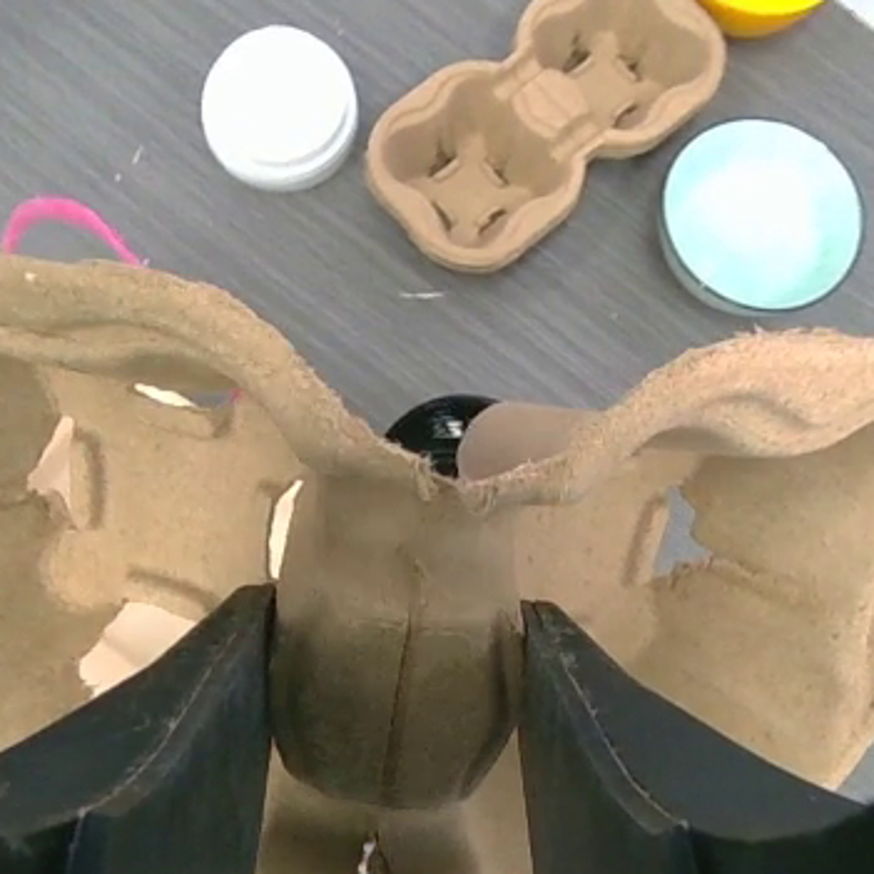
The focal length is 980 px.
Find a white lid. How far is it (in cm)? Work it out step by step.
Position in the image: (277, 90)
Endpoints: (280, 26), (280, 190)
Size in the image = 190 - 26 = 164 px
True size ≈ 9.2 cm
Depth = focal length × true size / size in the image = 980 × 9.2 / 164 = 55.0 cm
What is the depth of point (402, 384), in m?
0.56
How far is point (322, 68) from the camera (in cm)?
55.3
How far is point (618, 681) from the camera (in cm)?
10.7
